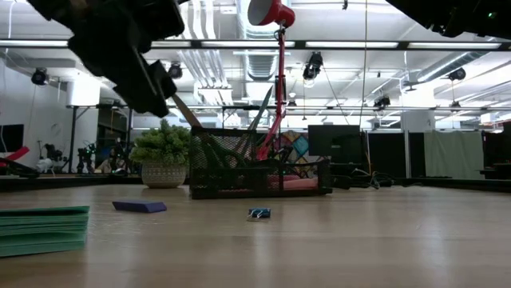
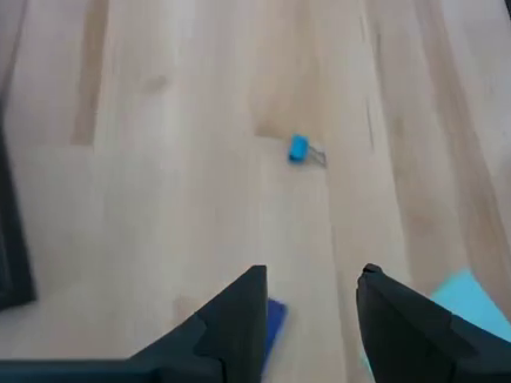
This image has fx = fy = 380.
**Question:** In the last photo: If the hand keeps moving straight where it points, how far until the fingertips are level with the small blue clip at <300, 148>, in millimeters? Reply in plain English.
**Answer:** 138 mm or so.

